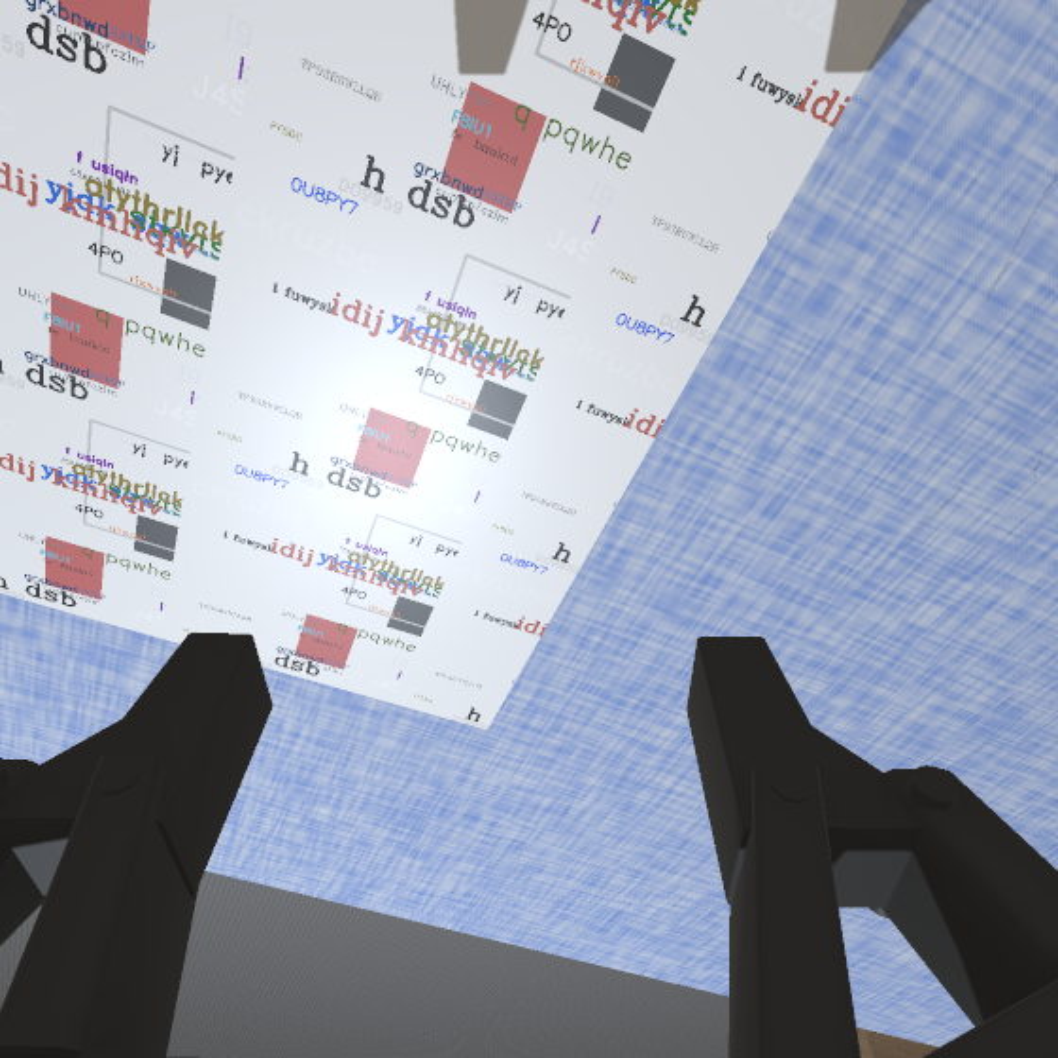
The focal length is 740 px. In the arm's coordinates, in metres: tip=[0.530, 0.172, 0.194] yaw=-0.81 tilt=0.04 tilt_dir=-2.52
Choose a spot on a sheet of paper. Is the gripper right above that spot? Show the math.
Sheet of paper: at (373, 303)
Where the gripper would land: (511, 355)
Gap right in the image ≈ -0.035 m
Gap up in the image ≈ 0.014 m
Image right, in the arm's axes = (cos(yaw), sin(yaw)) = (cos(-0.81), sin(-0.81)) = (0.689, -0.724)
Image up, in the arm's axes = (-sin(yaw), cos(yaw)) = (0.724, 0.689)
Move = gap right × image right + gap up × image up = -0.035 × (0.689, -0.724) + 0.014 × (0.724, 0.689) = (-0.014, 0.035) m
Target = tip + move = (0.530, 0.172) + (-0.014, 0.035) = (0.516, 0.207) m
Length of the move = √((-0.014)² + 0.035²) = 0.038 m
Lined up (within 0.02 m)? 0.038 ≥ 0.02, so no
